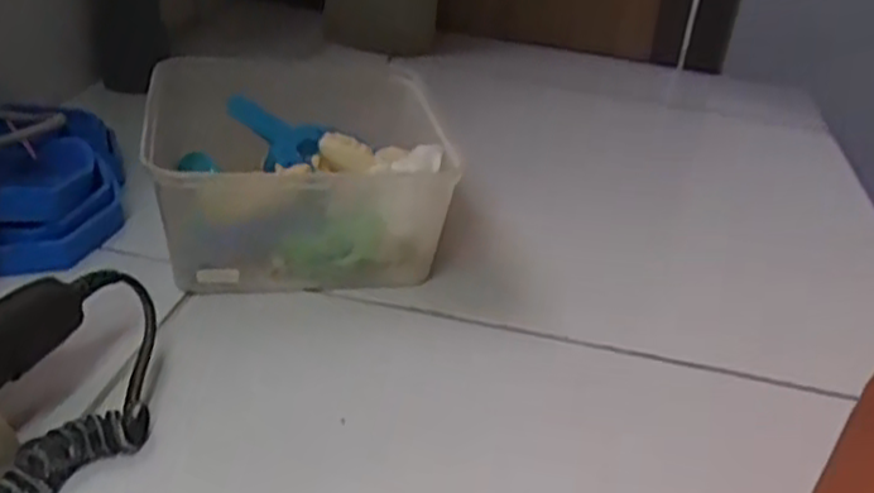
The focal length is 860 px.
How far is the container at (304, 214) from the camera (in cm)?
47.9
